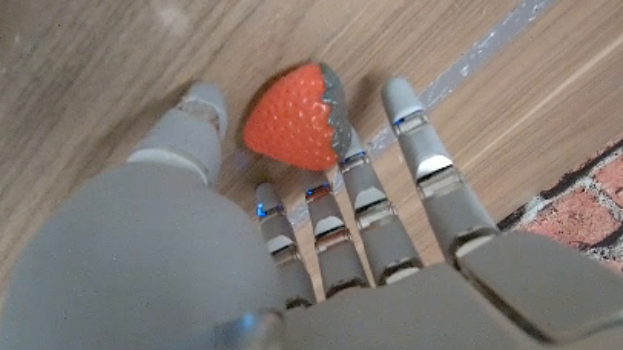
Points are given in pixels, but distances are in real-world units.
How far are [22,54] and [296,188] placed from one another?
136 mm

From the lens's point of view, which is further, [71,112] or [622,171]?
[622,171]

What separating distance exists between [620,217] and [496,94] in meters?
0.24

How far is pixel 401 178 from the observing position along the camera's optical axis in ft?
0.83

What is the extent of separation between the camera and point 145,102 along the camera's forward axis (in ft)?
0.46

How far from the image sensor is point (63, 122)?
0.431 ft

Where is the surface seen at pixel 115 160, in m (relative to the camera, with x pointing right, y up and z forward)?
(-0.086, 0.005, 0.150)

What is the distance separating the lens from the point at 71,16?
11.3 centimetres

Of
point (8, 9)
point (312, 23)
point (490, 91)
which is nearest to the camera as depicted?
point (8, 9)

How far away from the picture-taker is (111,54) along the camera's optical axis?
125 mm

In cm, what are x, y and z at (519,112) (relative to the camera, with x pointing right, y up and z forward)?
(15.6, 4.1, 26.4)

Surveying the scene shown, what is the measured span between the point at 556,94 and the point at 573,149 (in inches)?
4.79

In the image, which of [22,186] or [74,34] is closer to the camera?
[74,34]

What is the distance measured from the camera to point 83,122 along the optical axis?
13.5 cm

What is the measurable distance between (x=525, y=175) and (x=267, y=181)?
0.28 metres

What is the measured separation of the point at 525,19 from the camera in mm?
202

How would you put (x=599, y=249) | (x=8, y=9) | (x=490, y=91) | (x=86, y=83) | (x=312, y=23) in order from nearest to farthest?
1. (x=8, y=9)
2. (x=86, y=83)
3. (x=312, y=23)
4. (x=490, y=91)
5. (x=599, y=249)

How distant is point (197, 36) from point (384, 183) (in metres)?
0.16

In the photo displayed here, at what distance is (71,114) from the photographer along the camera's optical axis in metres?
0.13

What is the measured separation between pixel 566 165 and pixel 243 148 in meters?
0.37

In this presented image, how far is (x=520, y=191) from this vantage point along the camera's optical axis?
369 mm

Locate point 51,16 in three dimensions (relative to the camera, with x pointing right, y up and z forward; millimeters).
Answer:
(-82, 45, 111)

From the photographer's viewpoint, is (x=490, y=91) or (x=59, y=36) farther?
(x=490, y=91)
